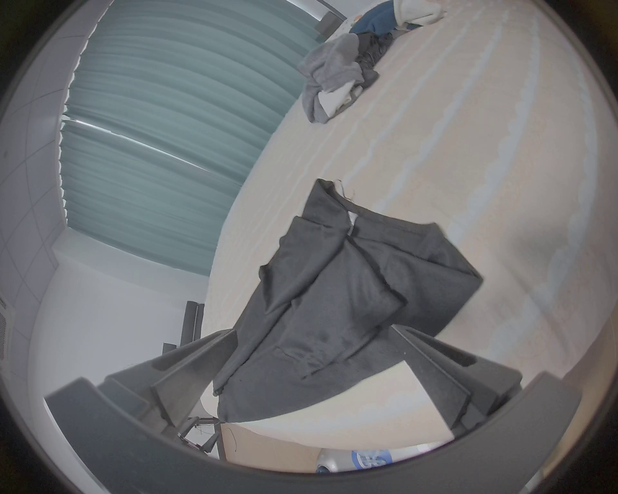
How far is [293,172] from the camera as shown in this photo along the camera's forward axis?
0.40 meters

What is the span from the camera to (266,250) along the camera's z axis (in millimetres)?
378

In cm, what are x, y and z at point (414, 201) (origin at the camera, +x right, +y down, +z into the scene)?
(9.8, -4.2, 13.6)

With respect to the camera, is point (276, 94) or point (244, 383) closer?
point (244, 383)

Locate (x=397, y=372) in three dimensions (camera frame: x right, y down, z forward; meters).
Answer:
(0.068, 0.097, 0.101)

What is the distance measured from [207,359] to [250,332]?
275mm

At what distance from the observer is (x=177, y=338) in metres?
1.72

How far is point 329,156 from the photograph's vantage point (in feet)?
0.93

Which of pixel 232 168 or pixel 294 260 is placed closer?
pixel 294 260

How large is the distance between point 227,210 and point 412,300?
1.95 metres

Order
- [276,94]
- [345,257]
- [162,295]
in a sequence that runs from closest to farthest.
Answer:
[345,257] < [276,94] < [162,295]

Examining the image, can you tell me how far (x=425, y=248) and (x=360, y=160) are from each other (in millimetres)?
159

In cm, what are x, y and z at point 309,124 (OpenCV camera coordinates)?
(0.4, -37.9, 44.6)

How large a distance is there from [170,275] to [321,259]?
2932 millimetres

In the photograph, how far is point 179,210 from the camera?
1.58 meters

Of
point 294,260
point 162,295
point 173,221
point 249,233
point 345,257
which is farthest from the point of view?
point 162,295

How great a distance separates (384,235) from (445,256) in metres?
0.06

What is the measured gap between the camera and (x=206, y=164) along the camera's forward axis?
4.445 feet

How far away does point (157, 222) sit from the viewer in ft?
5.20

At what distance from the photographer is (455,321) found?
8.4 centimetres

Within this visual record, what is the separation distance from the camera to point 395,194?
0.15 metres

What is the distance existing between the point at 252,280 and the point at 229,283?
0.26 m

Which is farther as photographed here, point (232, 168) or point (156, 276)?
point (156, 276)
